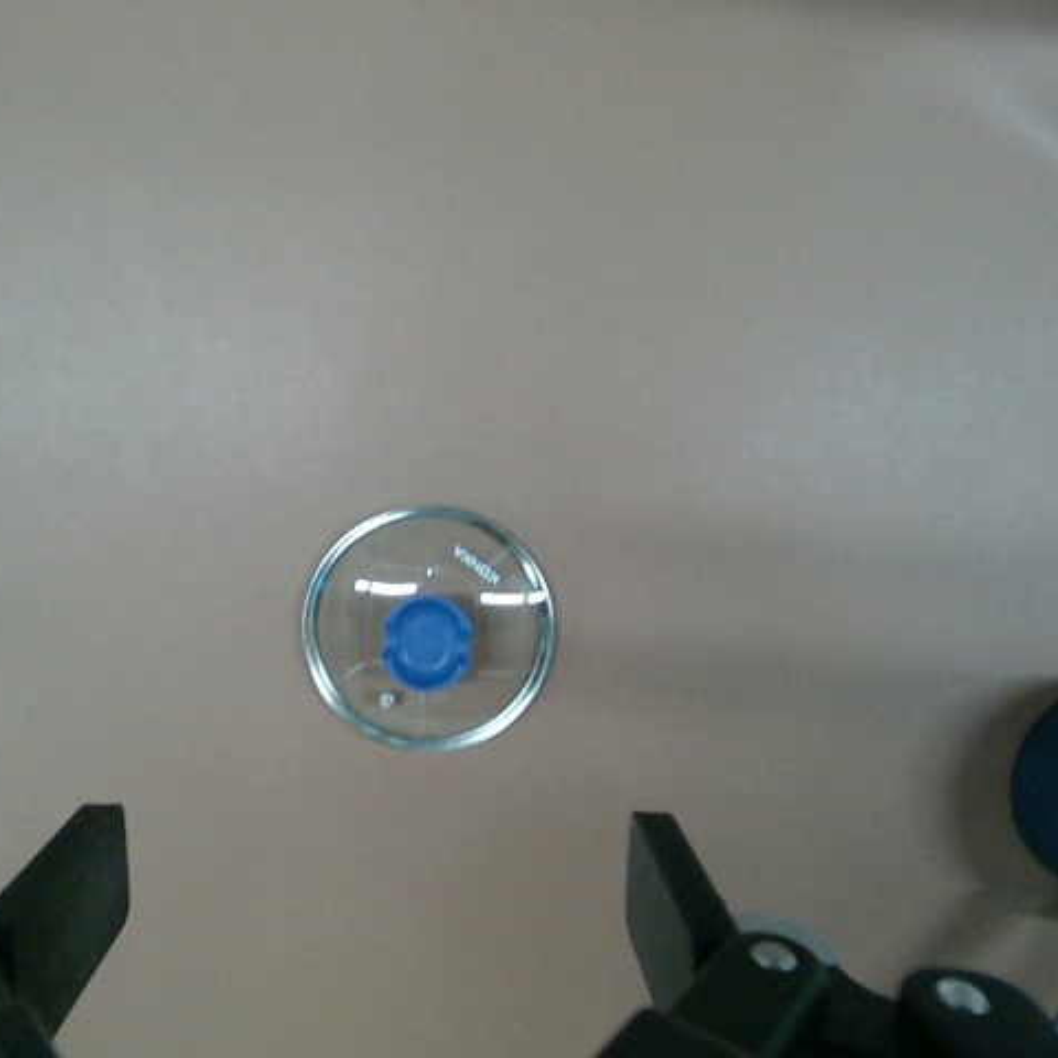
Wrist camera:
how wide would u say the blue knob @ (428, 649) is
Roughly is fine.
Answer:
around 5 centimetres
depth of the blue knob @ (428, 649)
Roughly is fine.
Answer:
around 54 centimetres
